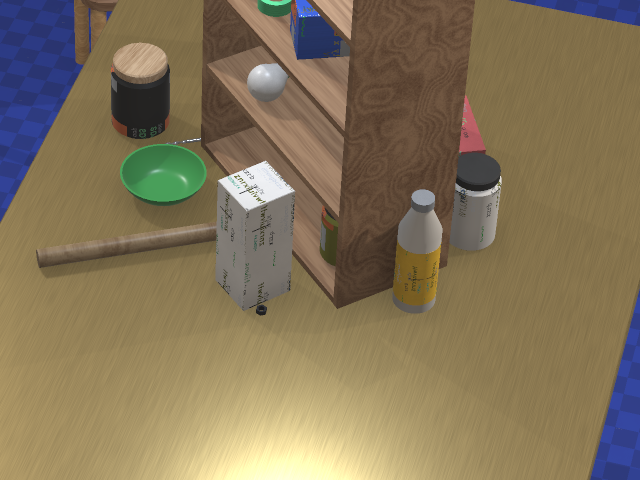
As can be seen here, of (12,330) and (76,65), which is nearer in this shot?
(12,330)

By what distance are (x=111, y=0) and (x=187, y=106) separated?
0.960 metres

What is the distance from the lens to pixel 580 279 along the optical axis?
3534 millimetres

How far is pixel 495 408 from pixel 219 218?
1.409 feet

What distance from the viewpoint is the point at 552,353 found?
11.257ft

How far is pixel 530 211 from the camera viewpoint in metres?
3.628

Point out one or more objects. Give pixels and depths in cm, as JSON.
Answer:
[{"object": "bowl", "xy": [163, 174], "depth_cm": 364.4}, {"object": "hammer", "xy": [126, 244], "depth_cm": 351.3}]

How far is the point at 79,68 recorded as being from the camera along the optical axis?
5245 millimetres

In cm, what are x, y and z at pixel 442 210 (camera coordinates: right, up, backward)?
(15.9, 3.8, -346.1)

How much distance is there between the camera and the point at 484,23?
3924 mm

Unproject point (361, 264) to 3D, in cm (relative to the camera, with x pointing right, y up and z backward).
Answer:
(5.4, -3.2, -344.2)

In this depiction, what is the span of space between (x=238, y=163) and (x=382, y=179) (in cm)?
35.8

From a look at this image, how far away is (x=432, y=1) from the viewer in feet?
10.486

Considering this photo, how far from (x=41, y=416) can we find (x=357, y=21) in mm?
639

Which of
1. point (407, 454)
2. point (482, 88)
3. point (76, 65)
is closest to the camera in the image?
point (407, 454)

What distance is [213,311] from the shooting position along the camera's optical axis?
3.460 meters

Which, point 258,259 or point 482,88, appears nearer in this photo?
point 258,259

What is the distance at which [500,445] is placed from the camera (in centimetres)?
331.0
